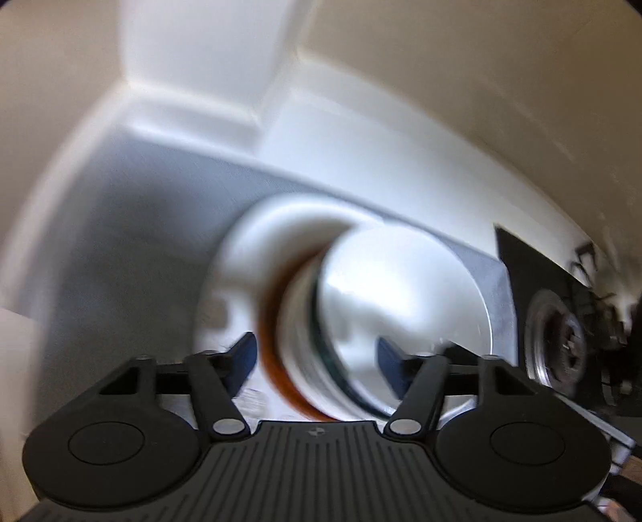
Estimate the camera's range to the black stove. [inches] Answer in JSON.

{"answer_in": 12.9}

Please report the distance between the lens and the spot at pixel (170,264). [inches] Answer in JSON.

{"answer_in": 8.8}

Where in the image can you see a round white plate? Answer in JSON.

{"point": [240, 276]}

